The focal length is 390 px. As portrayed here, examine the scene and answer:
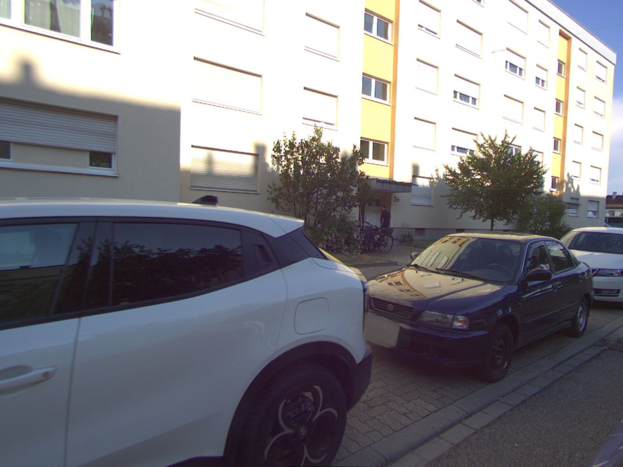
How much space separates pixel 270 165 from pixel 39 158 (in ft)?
23.5

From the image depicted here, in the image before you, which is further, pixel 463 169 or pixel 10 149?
pixel 463 169

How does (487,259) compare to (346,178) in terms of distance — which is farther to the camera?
(346,178)

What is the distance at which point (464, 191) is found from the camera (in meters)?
16.9

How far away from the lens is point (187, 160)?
1265 cm

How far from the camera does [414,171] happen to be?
18.6 m

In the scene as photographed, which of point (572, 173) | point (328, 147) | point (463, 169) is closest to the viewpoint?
point (328, 147)

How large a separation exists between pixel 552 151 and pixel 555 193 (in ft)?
17.7

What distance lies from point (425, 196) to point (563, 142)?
16.5 meters

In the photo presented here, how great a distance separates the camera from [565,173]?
2823 cm

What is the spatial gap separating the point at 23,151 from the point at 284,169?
23.1 ft

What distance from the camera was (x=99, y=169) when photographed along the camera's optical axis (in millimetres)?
9208

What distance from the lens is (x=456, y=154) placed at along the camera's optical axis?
67.3 feet

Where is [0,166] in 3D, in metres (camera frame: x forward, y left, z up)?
(8.03, 6.28, 1.31)

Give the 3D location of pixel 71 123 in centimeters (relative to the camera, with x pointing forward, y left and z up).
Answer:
(880, 536, 236)

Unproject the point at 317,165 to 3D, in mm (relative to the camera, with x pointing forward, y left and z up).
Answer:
(12860, -199, 2164)

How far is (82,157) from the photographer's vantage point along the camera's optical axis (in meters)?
9.01

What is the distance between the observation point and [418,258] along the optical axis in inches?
198

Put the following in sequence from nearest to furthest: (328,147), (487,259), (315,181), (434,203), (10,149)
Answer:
(487,259)
(10,149)
(328,147)
(315,181)
(434,203)

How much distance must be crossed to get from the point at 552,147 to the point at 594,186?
8.06 m

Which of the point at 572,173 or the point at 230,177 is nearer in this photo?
the point at 230,177

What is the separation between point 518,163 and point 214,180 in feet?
40.8

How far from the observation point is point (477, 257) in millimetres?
5563
